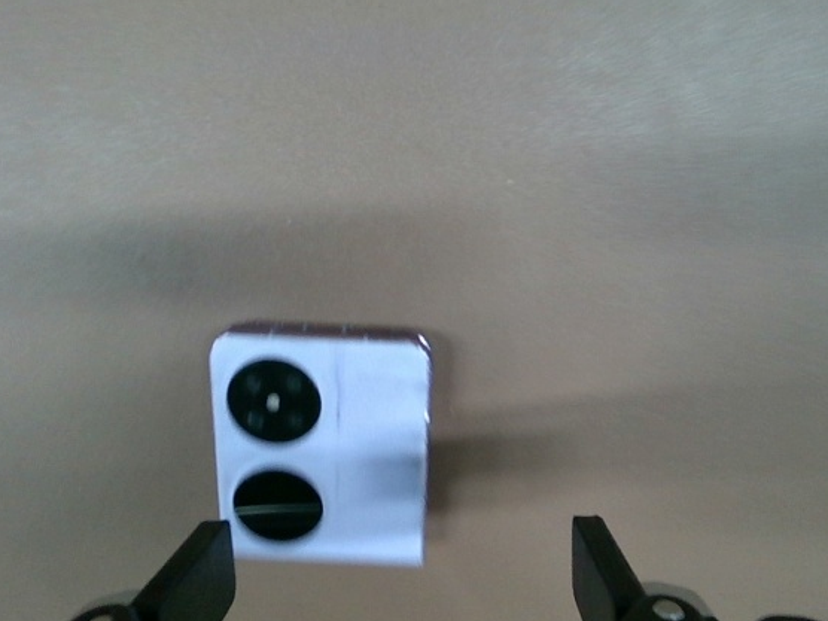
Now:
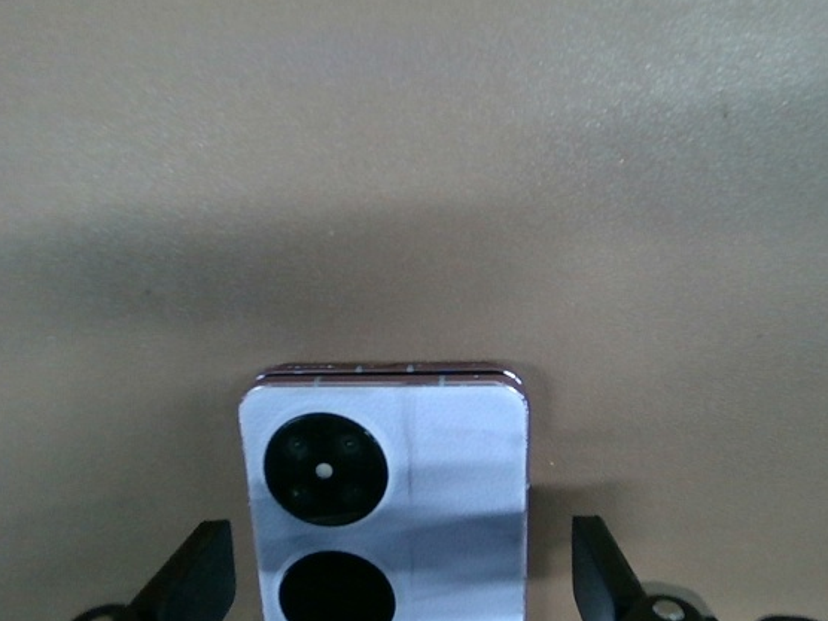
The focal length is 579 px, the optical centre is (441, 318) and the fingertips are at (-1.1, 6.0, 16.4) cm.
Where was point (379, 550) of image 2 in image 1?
[313, 467]
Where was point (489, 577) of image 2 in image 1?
[396, 494]
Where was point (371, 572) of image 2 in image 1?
[305, 484]
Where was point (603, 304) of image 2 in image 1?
[511, 289]
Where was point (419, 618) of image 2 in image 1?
[341, 523]
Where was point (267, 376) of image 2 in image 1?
[232, 328]
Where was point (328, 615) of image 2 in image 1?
[271, 517]
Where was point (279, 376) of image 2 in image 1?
[242, 328]
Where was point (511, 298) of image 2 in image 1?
[427, 280]
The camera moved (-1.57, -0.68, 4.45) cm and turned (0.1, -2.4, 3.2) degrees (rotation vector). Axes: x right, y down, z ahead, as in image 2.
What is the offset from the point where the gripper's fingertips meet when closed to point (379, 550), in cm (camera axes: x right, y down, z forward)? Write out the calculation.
Same point in image 1: (313, 467)
Lens distortion: small
Corrected for the turn = (313, 467) rotated by (-0.1, 2.4, -3.2) degrees = (347, 473)
Disparity in y = 473 - 550 = -77 px
Pixels from centre = 473 - 318 = 155 px
Depth = (focal length * move down - pixels from centre * move ahead) / disparity = (579 * (-0.68) - 155 * 4.45) / (-77) = (-393.72 - 689.75) / (-77) = -1083.47 / (-77) = 14.1 cm
Right of the camera = (x - centre x) * depth / focal length = (379 - 441) * 14.1 / 579 = -1.5 cm
Down from the camera = (y - centre y) * depth / focal length = (550 - 318) * 14.1 / 579 = 5.6 cm
Offset = (right, down, depth) - fingertips = (-1.5, 5.6, 14.1) - (-1.1, 6.0, 16.4) = (-0.4, -0.4, -2.3) cm
Between the fingers? yes
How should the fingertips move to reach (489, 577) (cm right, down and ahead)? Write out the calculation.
Same point in image 1: (396, 494)
Lens distortion: small
Corrected for the turn = (396, 494) rotated by (-0.1, 2.4, -3.2) degrees = (430, 496)
Disparity in y = 496 - 577 = -81 px
Pixels from centre = 496 - 318 = 178 px
Depth = (focal length * move down - pixels from centre * move ahead) / disparity = (579 * (-0.68) - 178 * 4.45) / (-81) = (-393.72 - 792.1) / (-81) = -1185.82 / (-81) = 14.6 cm
Right of the camera = (x - centre x) * depth / focal length = (489 - 441) * 14.6 / 579 = 1.2 cm
Down from the camera = (y - centre y) * depth / focal length = (577 - 318) * 14.6 / 579 = 6.5 cm
Offset = (right, down, depth) - fingertips = (1.2, 6.5, 14.6) - (-1.1, 6.0, 16.4) = (2.3, 0.5, -1.8) cm
Between the fingers? maybe
